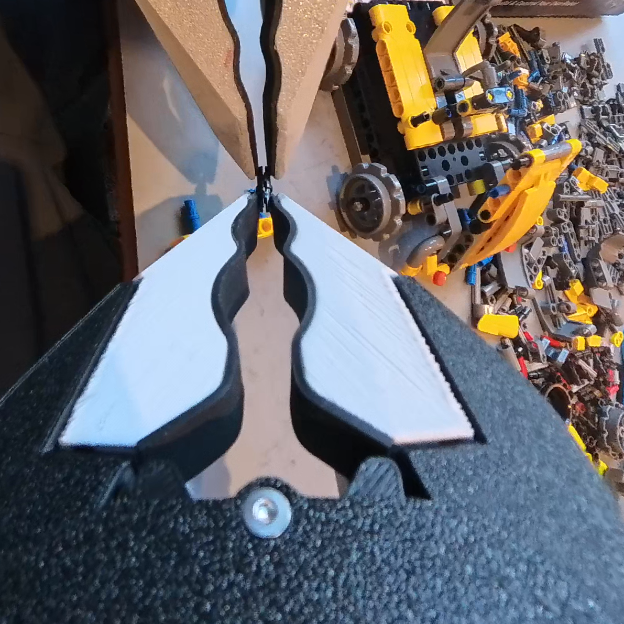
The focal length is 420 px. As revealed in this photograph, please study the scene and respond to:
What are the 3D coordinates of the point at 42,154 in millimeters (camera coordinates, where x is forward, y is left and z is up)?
(228, 164, 95)

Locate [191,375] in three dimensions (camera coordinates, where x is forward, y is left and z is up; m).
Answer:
(0.075, 0.021, -0.010)

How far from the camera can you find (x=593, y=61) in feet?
1.140

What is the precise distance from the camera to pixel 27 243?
0.220 metres

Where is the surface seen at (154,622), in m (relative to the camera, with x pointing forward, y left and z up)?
(0.047, 0.016, -0.031)

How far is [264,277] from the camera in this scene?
0.203 meters

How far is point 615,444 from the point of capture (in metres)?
0.342

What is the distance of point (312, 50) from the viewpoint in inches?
4.35

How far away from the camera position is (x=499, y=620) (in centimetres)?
5.1

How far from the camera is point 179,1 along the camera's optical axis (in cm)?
9.6

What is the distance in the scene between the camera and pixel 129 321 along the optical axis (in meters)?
0.083

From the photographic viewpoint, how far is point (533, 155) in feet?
0.587
